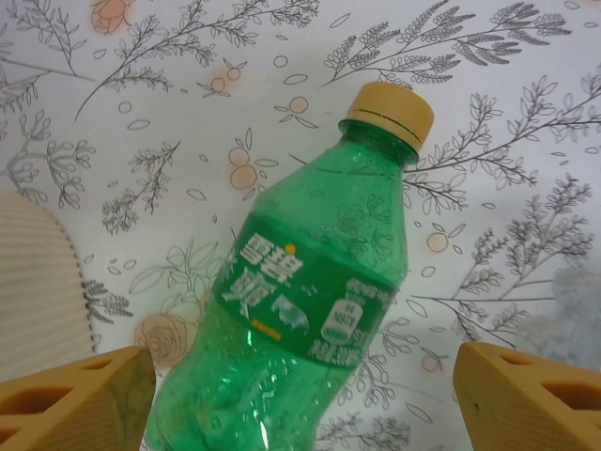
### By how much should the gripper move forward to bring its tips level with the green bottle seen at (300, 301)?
I'd say 0.02 m.

